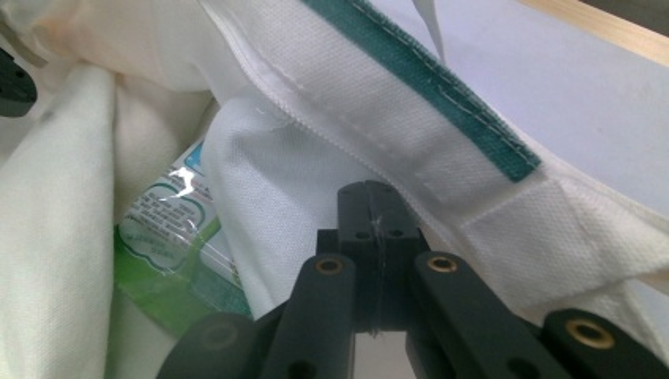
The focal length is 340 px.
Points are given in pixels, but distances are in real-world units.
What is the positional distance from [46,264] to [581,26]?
36.4 cm

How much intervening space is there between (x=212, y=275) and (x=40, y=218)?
71mm

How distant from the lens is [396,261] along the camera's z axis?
3.08 inches

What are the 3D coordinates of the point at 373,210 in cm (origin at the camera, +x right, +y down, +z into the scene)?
(1.0, 0.6, 9.0)

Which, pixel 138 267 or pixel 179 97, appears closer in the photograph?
pixel 138 267

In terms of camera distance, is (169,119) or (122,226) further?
(169,119)

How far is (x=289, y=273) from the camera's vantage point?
9.9cm

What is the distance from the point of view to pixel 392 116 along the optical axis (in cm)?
9.3

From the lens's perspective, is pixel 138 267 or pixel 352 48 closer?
pixel 352 48

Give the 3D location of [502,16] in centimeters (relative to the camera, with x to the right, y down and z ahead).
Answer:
(13.2, -13.6, 26.8)

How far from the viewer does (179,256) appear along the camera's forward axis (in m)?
0.158

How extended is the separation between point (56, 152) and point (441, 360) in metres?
0.179

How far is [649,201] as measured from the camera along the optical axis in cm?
19.0

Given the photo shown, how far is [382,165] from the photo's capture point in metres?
0.105

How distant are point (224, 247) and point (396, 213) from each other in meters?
0.093

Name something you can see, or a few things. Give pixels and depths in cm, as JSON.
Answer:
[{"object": "green-trimmed hem", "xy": [441, 95], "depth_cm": 8.8}]

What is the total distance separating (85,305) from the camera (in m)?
0.133

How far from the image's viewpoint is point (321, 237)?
8.6 cm
